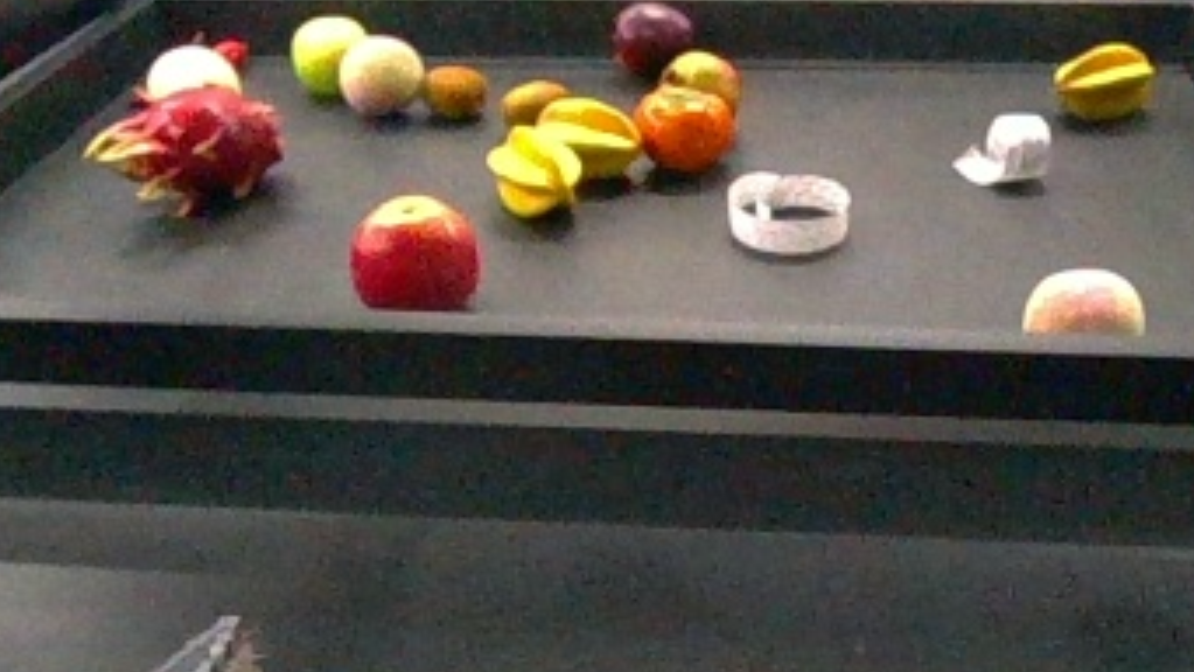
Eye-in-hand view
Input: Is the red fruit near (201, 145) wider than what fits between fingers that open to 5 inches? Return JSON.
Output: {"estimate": false}
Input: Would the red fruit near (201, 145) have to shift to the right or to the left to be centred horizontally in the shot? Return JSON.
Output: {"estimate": "right"}
